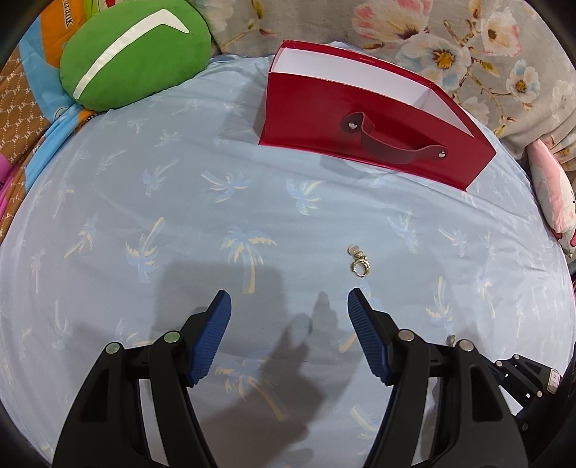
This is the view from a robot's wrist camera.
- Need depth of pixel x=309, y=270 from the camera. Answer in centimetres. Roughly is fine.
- That's 17cm.
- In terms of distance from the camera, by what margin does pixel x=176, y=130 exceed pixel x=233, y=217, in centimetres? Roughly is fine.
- The gap is 7cm.
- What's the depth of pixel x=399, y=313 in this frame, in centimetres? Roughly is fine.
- Somewhere near 16cm.
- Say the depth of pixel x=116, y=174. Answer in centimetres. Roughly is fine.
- Roughly 20cm.
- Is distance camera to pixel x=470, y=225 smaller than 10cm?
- no
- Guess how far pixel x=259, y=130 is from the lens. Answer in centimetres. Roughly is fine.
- That's 26cm.
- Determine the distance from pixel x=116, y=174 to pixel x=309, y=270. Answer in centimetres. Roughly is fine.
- 24cm
